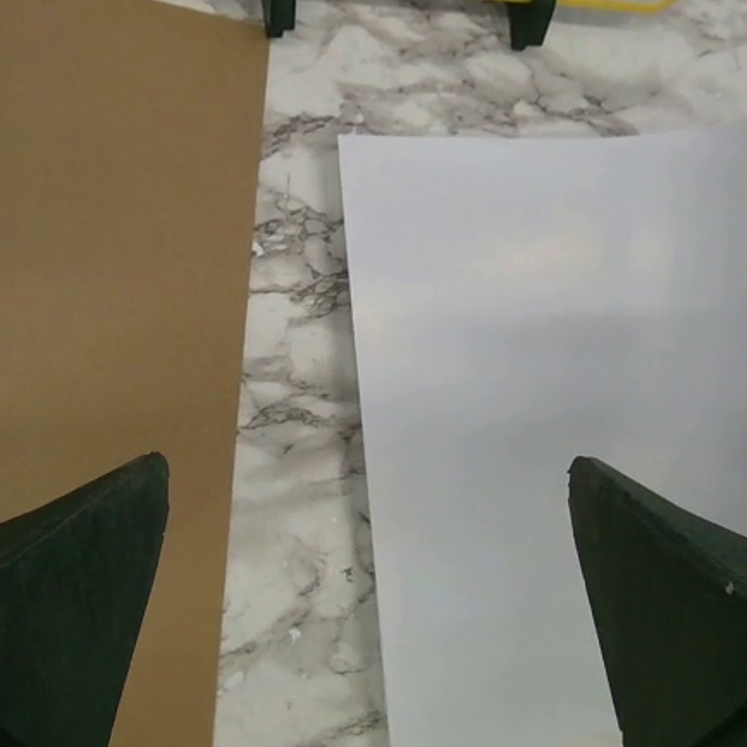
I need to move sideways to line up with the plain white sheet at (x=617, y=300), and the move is 14.9 centimetres to the right.
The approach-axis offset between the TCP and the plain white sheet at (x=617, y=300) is 24.1 centimetres.
